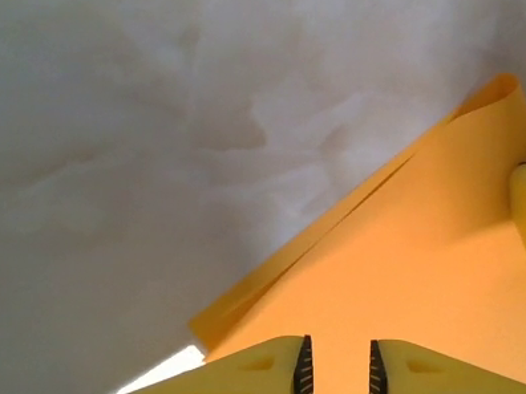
sideways move needed to align with the flat paper @ (x=427, y=262)? Right 21 mm
How far in front of the tool tip does the flat paper @ (x=427, y=262) sit along the approach axis, ignoring sideways offset? 37 mm
